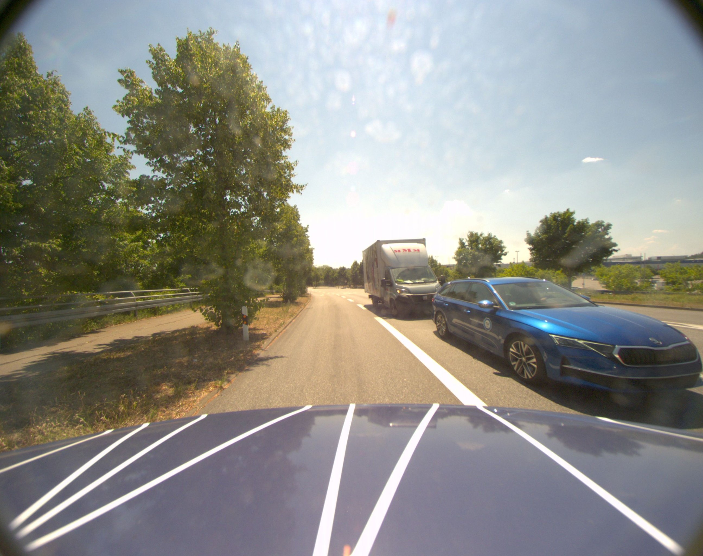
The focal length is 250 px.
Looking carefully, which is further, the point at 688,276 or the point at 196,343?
the point at 688,276

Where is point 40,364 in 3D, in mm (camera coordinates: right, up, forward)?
(-6268, -1679, 4953)

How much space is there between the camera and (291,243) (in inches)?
648

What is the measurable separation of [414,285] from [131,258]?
1057cm

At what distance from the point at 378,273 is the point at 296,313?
14.9 feet

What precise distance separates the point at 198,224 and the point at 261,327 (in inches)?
154

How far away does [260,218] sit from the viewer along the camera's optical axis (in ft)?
24.8

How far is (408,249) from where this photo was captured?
10987mm

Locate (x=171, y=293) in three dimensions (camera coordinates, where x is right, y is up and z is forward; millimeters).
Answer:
(-9545, -657, 12945)

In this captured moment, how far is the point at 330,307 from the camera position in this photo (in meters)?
15.4

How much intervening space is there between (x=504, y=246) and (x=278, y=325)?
35.4m

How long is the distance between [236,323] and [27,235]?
5541 millimetres

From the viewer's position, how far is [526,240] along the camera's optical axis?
27.9 metres

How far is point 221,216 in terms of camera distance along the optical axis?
22.0 feet

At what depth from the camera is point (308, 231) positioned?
60.0 feet

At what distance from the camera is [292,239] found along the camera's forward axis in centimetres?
1723

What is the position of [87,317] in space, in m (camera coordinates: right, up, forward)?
(-8.23, -1.14, 7.67)

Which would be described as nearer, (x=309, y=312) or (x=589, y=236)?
(x=309, y=312)

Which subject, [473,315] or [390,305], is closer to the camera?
[473,315]

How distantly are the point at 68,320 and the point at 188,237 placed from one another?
432 cm

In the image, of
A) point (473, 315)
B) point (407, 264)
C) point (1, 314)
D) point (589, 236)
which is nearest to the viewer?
point (473, 315)

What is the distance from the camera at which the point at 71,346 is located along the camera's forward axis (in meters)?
6.36

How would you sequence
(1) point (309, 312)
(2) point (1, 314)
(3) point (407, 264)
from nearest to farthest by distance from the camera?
(2) point (1, 314)
(3) point (407, 264)
(1) point (309, 312)
